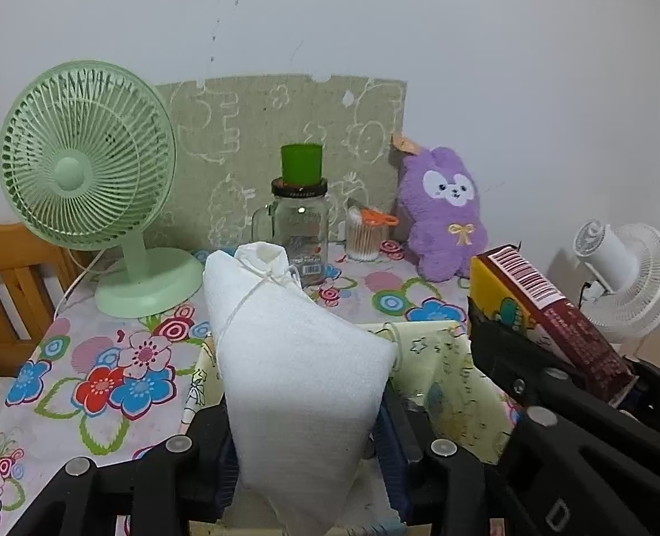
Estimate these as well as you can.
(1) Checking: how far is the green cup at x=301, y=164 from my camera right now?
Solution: I'd estimate 409 millimeters.
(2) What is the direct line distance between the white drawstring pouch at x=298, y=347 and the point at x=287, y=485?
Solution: It comes to 41 millimeters.
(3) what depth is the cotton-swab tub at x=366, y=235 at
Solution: It's about 525 millimeters away.
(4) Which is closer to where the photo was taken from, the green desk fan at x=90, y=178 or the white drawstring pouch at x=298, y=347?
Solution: Pretty sure it's the white drawstring pouch.
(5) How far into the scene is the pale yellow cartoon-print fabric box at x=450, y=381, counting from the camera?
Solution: 247 millimeters.
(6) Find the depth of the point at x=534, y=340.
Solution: Estimated at 96 millimeters.
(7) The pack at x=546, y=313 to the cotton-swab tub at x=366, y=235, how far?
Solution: Roughly 436 millimeters.
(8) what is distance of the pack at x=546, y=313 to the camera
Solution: About 94 millimeters from the camera.
